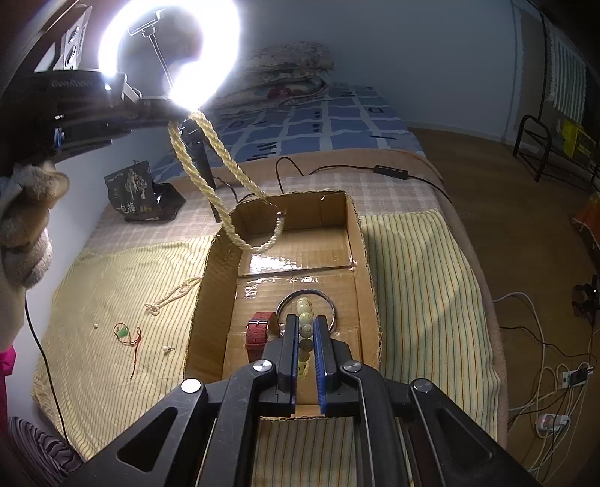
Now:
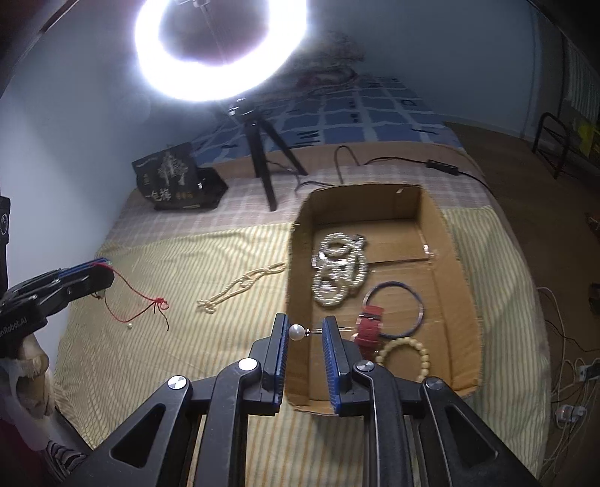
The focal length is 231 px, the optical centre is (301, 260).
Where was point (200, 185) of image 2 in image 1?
[158, 200]
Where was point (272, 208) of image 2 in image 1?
[217, 220]
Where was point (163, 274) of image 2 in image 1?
[124, 280]
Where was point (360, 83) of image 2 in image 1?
[332, 92]
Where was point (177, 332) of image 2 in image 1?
[129, 331]
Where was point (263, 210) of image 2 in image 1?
[210, 222]
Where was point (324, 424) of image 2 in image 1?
hidden
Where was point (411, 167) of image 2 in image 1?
[356, 174]
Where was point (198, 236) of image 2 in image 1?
[154, 246]
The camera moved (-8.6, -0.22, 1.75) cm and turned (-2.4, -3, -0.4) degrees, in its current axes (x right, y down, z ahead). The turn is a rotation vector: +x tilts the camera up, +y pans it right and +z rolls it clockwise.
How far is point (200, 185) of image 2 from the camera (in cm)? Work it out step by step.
Match in image 1: (158, 200)
Lens distortion: too large to triangulate
Depth ≈ 39.9 cm
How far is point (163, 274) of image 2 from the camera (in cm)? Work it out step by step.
Match in image 1: (124, 280)
Lens distortion: too large to triangulate
Depth ≈ 36.3 cm
